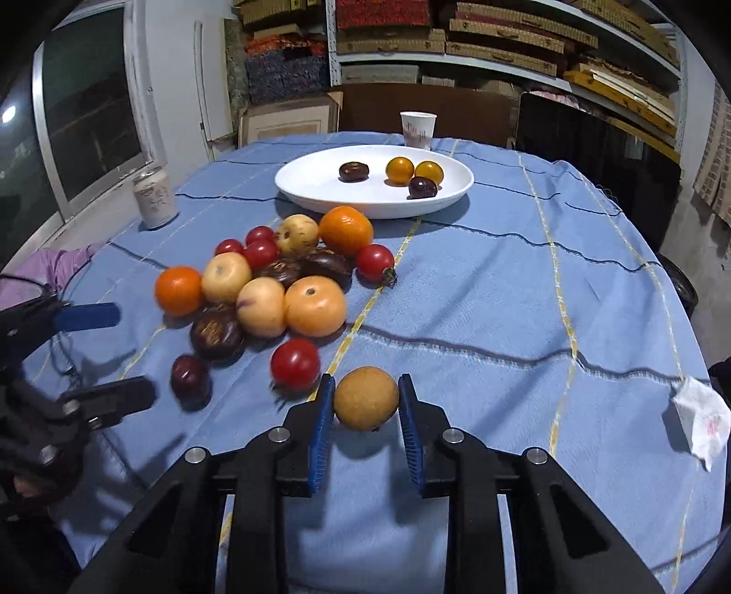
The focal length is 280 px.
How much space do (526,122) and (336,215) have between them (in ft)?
4.058

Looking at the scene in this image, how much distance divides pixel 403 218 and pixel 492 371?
0.199 m

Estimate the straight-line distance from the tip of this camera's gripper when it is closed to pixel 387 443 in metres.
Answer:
0.034

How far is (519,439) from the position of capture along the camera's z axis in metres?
0.127

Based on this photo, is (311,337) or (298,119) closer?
(311,337)

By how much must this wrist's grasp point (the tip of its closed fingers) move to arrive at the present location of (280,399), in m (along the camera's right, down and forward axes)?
(-0.052, 0.015, 0.026)

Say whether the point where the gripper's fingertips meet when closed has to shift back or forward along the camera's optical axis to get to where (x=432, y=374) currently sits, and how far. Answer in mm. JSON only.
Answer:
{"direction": "forward", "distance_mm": 35}

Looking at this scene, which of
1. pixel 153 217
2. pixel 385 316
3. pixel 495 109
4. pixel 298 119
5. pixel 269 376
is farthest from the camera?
pixel 298 119

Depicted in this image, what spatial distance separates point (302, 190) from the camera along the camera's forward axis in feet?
1.106

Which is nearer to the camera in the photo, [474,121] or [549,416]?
[549,416]

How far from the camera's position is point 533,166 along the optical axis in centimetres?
48.8

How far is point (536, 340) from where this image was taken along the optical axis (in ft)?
0.577

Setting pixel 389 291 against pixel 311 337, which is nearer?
pixel 311 337

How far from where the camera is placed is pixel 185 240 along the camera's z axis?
0.299 metres

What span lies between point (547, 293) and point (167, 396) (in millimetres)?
309

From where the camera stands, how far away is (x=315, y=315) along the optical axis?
171 millimetres

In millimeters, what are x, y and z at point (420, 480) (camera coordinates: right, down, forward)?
(14, 46, 66)

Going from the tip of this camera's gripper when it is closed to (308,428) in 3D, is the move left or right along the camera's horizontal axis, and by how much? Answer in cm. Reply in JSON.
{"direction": "left", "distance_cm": 1.9}

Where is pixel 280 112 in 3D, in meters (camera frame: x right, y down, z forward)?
(-0.473, -1.088, 1.199)

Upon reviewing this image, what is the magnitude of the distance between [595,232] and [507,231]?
16.2cm

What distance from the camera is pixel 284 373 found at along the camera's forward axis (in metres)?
0.145

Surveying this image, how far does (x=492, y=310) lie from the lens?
0.651 feet

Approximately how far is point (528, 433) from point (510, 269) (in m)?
0.154

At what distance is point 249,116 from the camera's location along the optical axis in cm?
124.7

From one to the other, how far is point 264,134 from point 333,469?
1685 mm

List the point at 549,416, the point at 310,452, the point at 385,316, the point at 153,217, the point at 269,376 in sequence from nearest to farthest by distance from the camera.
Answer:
the point at 310,452 → the point at 549,416 → the point at 269,376 → the point at 385,316 → the point at 153,217

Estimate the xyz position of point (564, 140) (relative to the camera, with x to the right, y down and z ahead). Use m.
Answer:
(0.878, -0.761, 0.847)
